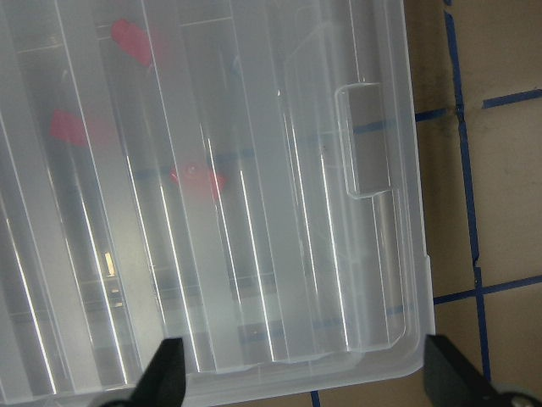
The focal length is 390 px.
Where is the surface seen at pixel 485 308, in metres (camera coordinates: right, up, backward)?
(0.279, -0.143, -0.520)

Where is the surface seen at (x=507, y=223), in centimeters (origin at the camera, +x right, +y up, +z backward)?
(29.7, -2.9, -50.1)

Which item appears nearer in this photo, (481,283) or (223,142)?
(223,142)

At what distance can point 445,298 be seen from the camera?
0.516 metres

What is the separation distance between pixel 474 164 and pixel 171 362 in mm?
465

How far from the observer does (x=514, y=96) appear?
0.473 m

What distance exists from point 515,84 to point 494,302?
280 mm

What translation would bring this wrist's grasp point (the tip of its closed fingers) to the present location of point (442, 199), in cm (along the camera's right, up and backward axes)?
(19.8, 6.2, -33.3)

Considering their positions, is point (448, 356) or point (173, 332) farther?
point (173, 332)

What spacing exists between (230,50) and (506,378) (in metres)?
0.559

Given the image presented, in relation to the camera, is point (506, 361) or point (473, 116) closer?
point (473, 116)

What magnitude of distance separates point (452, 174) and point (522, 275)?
172mm

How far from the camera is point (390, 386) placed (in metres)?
0.532

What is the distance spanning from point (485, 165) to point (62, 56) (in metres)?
0.487

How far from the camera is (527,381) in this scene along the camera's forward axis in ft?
1.781

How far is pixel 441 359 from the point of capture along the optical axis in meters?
0.129

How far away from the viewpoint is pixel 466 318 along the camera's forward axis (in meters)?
0.522

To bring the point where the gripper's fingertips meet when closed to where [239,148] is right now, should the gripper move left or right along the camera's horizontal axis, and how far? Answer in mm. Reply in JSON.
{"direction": "left", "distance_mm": 48}

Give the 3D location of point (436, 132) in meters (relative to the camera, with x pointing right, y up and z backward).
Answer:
(0.196, 0.083, -0.477)

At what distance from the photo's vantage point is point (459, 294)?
0.515 meters

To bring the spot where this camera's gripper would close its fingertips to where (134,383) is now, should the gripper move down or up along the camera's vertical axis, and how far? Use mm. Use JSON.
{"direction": "down", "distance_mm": 141}

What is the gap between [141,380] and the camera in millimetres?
115

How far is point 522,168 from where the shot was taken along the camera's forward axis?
0.490m

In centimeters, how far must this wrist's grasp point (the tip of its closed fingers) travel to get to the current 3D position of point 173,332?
29.5

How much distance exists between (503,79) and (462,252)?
218 millimetres

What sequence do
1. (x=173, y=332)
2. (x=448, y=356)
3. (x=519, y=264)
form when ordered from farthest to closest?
(x=519, y=264), (x=173, y=332), (x=448, y=356)

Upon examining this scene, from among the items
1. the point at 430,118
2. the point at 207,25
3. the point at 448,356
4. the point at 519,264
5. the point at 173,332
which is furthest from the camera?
the point at 519,264
